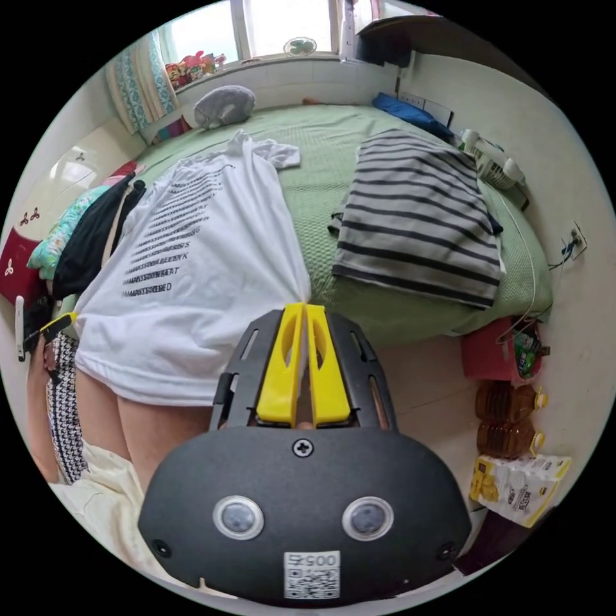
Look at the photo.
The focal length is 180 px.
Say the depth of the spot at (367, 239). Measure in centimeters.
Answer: ~21.2 centimeters
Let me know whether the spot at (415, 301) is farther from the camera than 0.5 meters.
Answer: No
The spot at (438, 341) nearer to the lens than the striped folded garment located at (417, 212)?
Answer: No
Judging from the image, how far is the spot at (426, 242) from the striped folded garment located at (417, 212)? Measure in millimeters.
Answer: ~49 millimeters
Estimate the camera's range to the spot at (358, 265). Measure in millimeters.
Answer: ~211 millimeters
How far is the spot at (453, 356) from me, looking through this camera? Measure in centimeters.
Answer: ~60.2 centimeters
